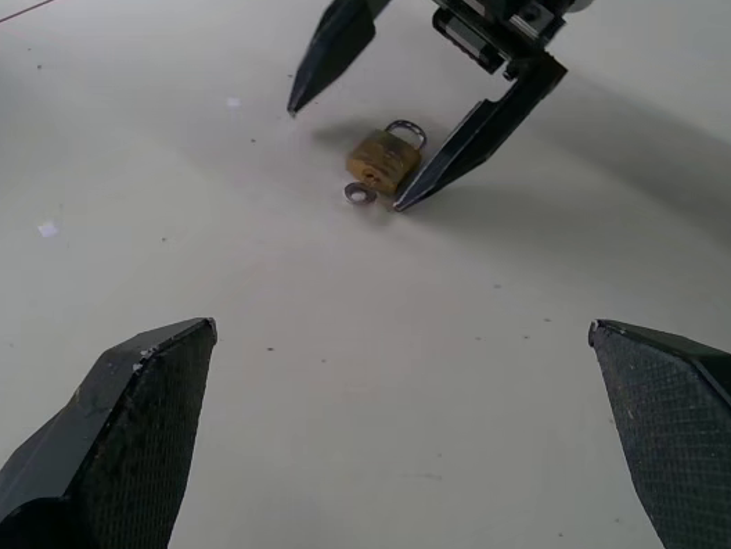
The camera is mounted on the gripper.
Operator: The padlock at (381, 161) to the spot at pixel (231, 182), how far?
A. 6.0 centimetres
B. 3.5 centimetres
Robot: A
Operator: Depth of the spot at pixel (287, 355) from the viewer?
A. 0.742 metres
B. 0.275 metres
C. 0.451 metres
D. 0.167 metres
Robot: D
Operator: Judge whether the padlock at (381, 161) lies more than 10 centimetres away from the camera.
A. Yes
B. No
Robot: A
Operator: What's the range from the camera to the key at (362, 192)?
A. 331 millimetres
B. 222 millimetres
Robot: B
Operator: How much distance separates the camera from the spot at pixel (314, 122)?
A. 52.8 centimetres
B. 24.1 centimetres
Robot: B
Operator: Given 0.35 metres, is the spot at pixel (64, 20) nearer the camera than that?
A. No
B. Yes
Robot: B
